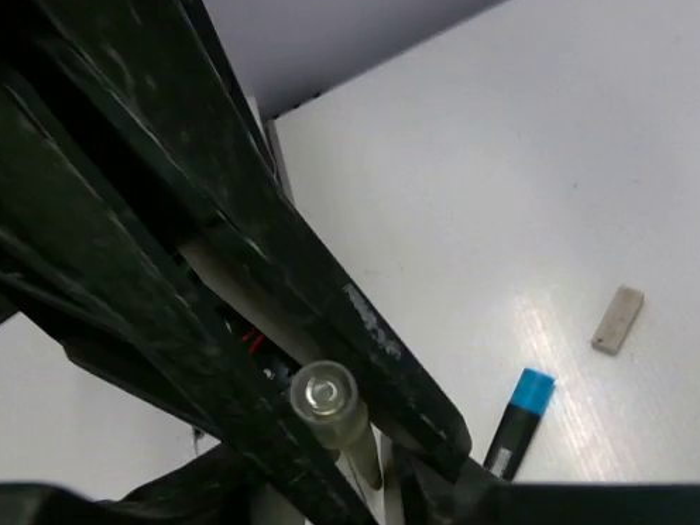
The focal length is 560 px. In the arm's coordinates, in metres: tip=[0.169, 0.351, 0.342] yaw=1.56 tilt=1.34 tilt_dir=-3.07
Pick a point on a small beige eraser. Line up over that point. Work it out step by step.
Small beige eraser: pixel (620, 319)
Spot straight below the gripper: (346, 390)
Error right in the picture ≈ 0.104 m
Error up in the picture ≈ 0.144 m
Picture right, in the arm's axes = (cos(yaw), sin(yaw)) = (cos(1.56), sin(1.56)) = (0.011, 1.000)
Picture up, in the arm's axes = (-sin(yaw), cos(yaw)) = (-1.000, 0.011)
Move = error right × picture right + error up × picture up = 0.104 × (0.011, 1.000) + 0.144 × (-1.000, 0.011) = (-0.143, 0.106) m
Target = tip + move = (0.169, 0.351) + (-0.143, 0.106) = (0.026, 0.457) m
Length of the move = √((-0.143)² + 0.106²) = 0.178 m
Lined up before the move (within 0.02 m)? 0.178 ≥ 0.02, so no
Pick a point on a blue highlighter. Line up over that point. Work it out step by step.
Blue highlighter: pixel (518, 424)
Spot straight below the gripper: (346, 390)
Error right in the picture ≈ 0.017 m
Error up in the picture ≈ 0.068 m, after correcting for the viewing angle (in raw pixels, the point is below the landing spot)
Picture right, in the arm's axes = (cos(yaw), sin(yaw)) = (cos(1.56), sin(1.56)) = (0.011, 1.000)
Picture up, in the arm's axes = (-sin(yaw), cos(yaw)) = (-1.000, 0.011)
Move = error right × picture right + error up × picture up = 0.017 × (0.011, 1.000) + 0.068 × (-1.000, 0.011) = (-0.068, 0.018) m
Target = tip + move = (0.169, 0.351) + (-0.068, 0.018) = (0.101, 0.369) m
Length of the move = √((-0.068)² + 0.018²) = 0.070 m
Lined up before the move (within 0.02 m)? 0.070 ≥ 0.02, so no
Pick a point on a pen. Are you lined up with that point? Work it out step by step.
Pen: pixel (329, 397)
Spot straight below the gripper: (346, 390)
Error right in the picture ≈ 0.023 m, after correcting for the viewing angle (in raw pixels, the point is left of the landing spot)
Error up in the picture ≈ -0.023 m
Picture right, in the arm's axes = (cos(yaw), sin(yaw)) = (cos(1.56), sin(1.56)) = (0.011, 1.000)
Picture up, in the arm's axes = (-sin(yaw), cos(yaw)) = (-1.000, 0.011)
Move = error right × picture right + error up × picture up = 0.023 × (0.011, 1.000) + (-0.023) × (-1.000, 0.011) = (0.023, 0.023) m
Target = tip + move = (0.169, 0.351) + (0.023, 0.023) = (0.192, 0.374) m
Length of the move = √(0.023² + 0.023²) = 0.033 m
Lined up (within 0.02 m)? 0.033 ≥ 0.02, so no
